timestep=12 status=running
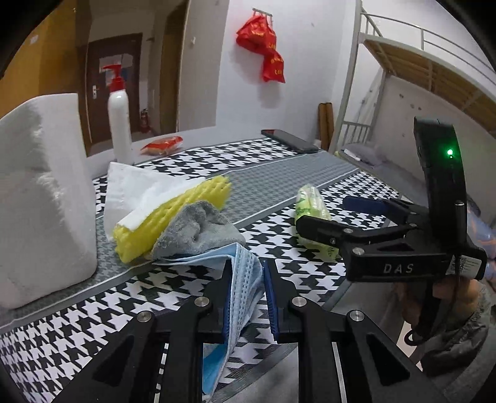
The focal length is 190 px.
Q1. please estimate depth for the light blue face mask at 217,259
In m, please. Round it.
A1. roughly 0.12 meters

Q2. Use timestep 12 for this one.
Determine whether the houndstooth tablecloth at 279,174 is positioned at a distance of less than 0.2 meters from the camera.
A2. no

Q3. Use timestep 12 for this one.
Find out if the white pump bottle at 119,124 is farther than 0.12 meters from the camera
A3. yes

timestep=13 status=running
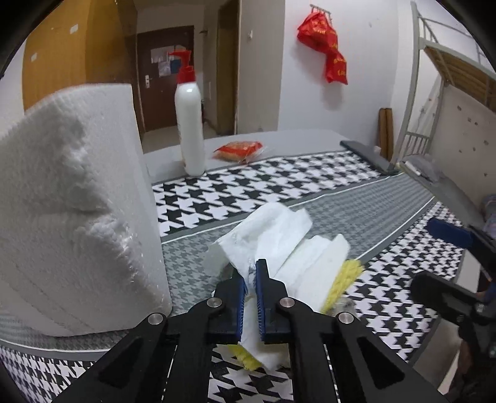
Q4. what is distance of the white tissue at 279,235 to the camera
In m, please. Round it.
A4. roughly 0.15 meters

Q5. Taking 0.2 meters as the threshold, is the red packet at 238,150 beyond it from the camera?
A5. yes

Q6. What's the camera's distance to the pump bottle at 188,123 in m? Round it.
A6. roughly 0.23 meters

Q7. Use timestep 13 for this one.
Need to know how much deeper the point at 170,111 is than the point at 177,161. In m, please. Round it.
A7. roughly 2.63 meters

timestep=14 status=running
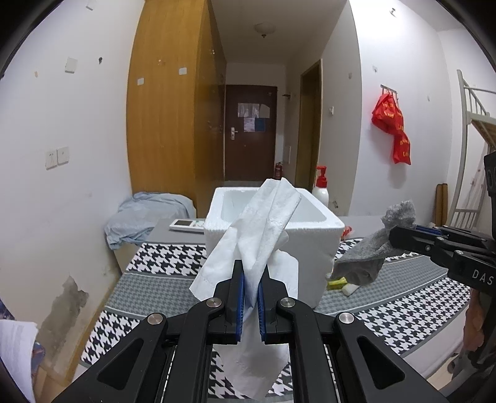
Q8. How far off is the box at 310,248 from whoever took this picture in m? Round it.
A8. roughly 0.23 meters

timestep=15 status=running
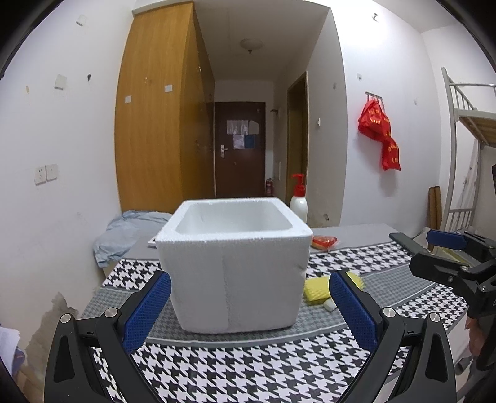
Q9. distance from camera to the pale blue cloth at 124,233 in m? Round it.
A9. roughly 1.11 meters

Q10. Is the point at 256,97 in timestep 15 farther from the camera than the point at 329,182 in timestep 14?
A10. yes

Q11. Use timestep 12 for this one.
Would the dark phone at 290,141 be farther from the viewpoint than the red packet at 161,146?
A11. yes

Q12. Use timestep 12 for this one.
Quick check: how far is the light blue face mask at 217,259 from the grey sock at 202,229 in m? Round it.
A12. roughly 0.03 meters

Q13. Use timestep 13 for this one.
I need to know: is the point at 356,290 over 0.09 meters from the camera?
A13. yes

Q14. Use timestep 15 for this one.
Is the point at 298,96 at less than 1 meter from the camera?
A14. no

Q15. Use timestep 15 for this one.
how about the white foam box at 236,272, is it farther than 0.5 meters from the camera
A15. no

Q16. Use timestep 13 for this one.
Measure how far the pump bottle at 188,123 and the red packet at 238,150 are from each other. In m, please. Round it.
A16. roughly 0.11 meters

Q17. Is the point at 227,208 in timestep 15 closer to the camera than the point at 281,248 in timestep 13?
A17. no

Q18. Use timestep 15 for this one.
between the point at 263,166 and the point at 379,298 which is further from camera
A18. the point at 263,166

